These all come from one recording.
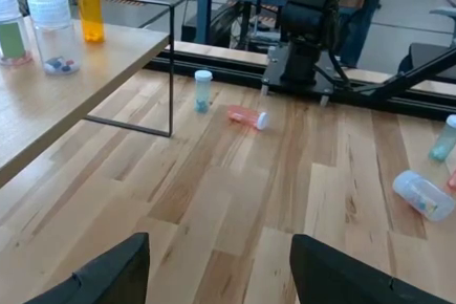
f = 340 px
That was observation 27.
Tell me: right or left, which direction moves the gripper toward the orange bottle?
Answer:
left
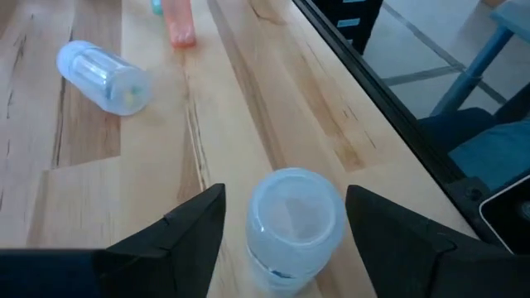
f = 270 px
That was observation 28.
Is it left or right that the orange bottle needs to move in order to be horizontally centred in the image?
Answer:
right
